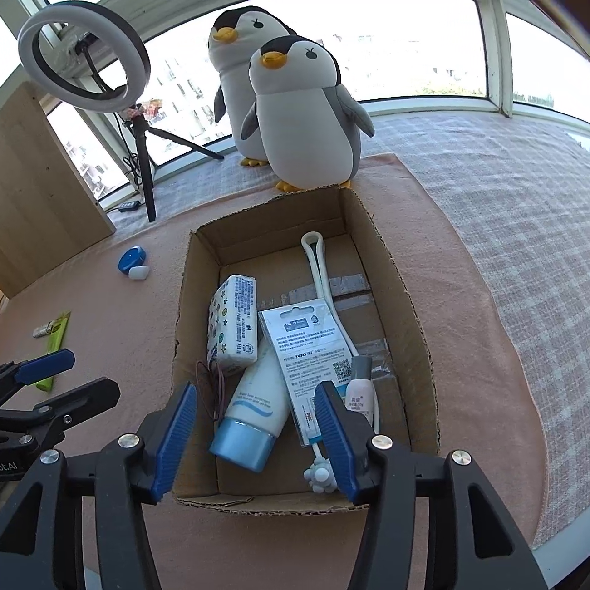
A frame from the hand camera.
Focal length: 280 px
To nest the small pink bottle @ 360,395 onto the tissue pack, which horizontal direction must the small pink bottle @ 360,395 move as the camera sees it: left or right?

left

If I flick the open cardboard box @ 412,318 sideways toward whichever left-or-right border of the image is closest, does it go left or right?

right

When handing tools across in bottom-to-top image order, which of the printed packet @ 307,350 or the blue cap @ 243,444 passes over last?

the printed packet

